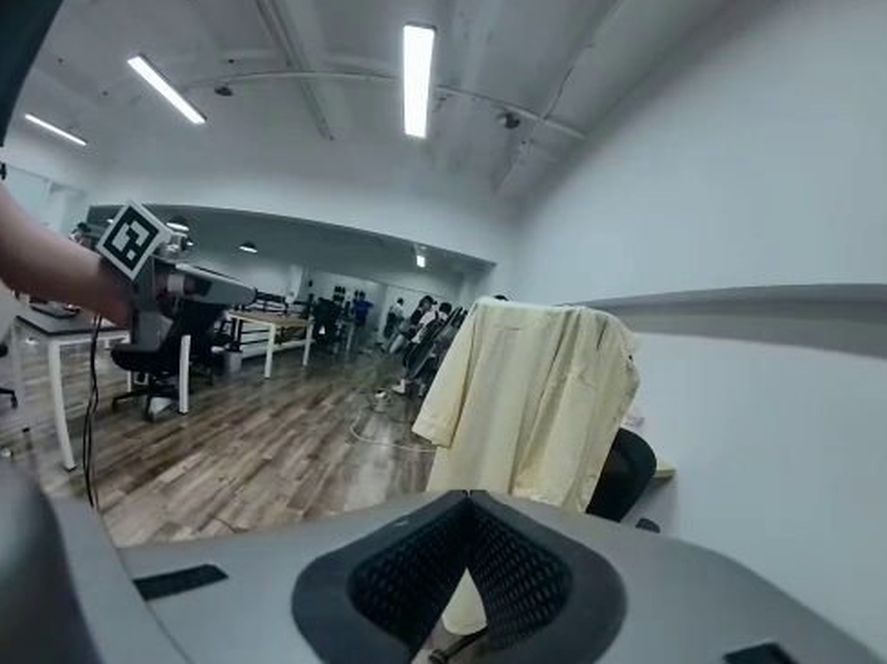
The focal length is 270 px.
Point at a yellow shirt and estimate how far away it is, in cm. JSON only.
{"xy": [530, 400], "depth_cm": 41.3}
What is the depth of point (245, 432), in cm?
180.5
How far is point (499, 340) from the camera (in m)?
0.484
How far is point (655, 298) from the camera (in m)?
1.175
